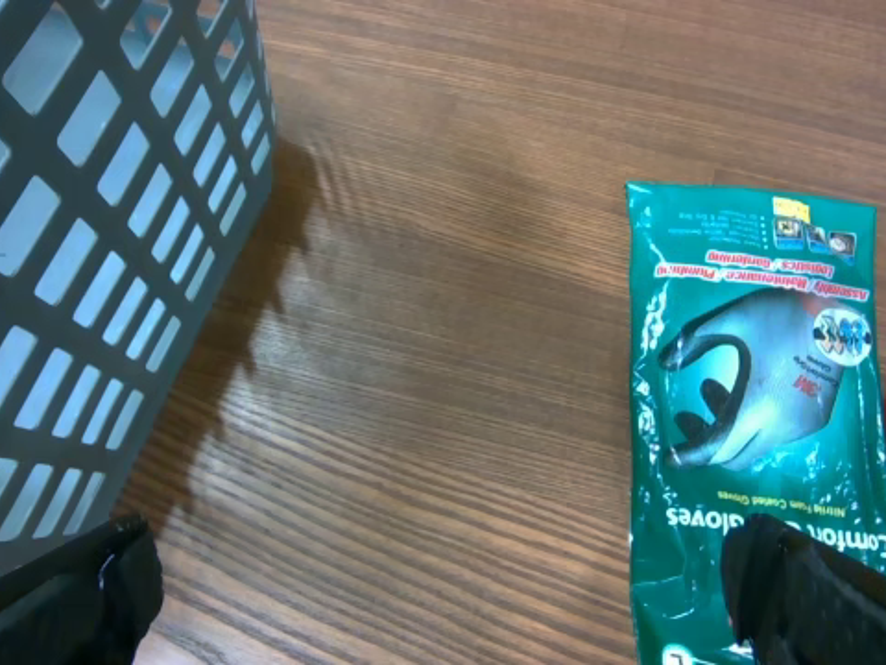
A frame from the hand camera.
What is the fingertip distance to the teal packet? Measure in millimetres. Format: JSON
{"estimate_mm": 255}
